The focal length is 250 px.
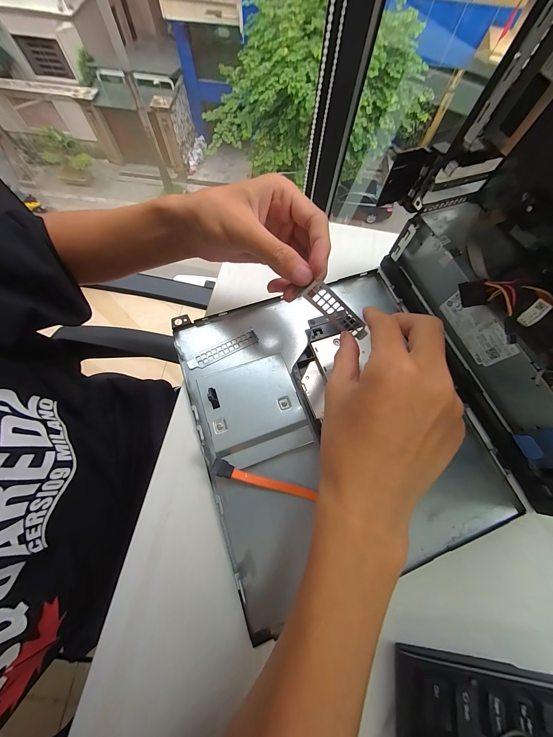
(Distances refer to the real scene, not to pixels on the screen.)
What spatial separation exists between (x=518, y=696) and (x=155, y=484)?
31.1 centimetres

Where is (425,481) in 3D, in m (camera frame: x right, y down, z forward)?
(0.087, 0.066, 0.146)

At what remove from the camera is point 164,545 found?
218 millimetres

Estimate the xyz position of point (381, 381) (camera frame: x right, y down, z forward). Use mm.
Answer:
(58, 7, 138)

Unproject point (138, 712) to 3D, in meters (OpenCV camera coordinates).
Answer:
(-0.098, 0.244, 0.177)

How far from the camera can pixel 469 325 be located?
255 millimetres

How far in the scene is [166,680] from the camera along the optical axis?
185 mm

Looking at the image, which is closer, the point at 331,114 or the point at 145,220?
the point at 145,220

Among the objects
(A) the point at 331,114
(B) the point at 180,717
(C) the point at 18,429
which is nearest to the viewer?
(B) the point at 180,717

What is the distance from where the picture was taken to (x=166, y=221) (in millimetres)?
223

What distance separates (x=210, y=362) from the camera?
0.911ft

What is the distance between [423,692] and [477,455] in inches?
7.45

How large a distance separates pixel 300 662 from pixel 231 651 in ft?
0.353

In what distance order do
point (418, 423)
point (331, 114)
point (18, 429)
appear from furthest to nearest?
1. point (331, 114)
2. point (18, 429)
3. point (418, 423)

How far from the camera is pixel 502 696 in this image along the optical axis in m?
0.172

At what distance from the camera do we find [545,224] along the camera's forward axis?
22.8 cm

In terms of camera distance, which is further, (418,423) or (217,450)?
(217,450)

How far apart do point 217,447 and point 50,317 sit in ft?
0.769

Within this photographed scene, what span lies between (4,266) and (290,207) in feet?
0.867

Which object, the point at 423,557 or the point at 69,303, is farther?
the point at 69,303

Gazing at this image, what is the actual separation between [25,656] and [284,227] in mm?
404

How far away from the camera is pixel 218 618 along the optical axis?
0.666ft

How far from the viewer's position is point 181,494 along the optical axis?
0.234m
